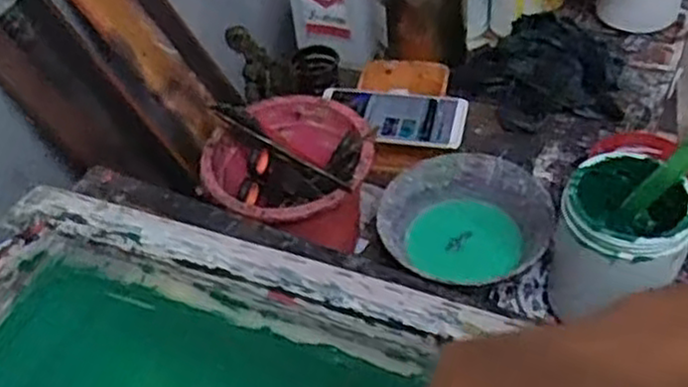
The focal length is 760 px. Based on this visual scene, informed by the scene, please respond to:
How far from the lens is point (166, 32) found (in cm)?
75.8

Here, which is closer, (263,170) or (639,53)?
(263,170)

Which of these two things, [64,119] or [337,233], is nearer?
[64,119]

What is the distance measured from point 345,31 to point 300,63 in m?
0.073

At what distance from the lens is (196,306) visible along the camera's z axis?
21.01 inches

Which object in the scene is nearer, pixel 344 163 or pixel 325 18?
pixel 344 163

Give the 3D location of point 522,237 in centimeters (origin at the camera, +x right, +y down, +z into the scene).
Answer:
(17.0, 4.2, 72.3)

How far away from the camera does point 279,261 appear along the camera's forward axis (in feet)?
1.631

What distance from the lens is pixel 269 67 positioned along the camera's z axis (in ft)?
2.521

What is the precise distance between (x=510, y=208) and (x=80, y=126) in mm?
404

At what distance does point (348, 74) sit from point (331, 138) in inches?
8.51

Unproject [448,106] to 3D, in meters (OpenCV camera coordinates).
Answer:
(0.108, -0.090, 0.791)

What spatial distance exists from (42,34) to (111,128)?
0.100 metres

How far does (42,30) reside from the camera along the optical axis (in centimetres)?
66.4

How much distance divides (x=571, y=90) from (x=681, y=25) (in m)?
0.222

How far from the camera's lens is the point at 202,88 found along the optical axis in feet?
2.580

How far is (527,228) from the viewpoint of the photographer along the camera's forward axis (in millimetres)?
718

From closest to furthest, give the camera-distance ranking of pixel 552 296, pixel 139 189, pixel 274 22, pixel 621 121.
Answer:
pixel 139 189 < pixel 552 296 < pixel 621 121 < pixel 274 22

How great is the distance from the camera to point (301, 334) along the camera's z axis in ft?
1.643

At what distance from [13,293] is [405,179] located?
369 mm

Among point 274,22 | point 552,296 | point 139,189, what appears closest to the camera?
point 139,189

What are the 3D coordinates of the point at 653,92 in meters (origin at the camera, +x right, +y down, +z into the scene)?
(0.358, -0.116, 0.878)

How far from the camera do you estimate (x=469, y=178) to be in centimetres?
74.8
